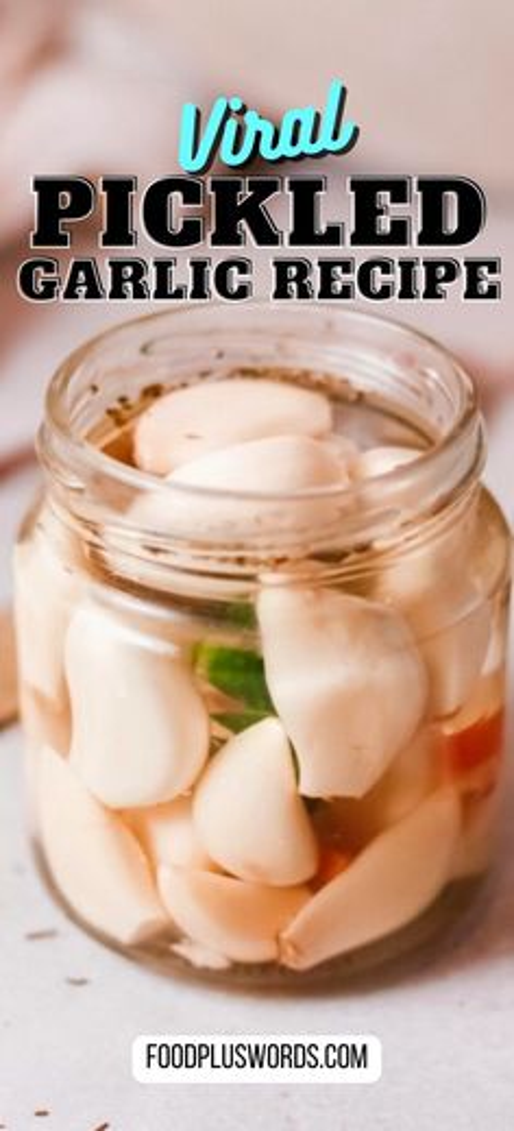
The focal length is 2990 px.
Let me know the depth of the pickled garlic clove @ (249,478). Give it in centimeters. Approximately 42.3 centimeters.
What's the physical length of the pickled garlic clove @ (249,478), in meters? It measures roughly 0.031 meters.
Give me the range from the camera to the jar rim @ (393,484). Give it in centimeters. Somewhere near 41.3 centimeters.
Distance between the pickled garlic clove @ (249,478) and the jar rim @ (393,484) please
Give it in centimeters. Looks like 2.2 centimeters.
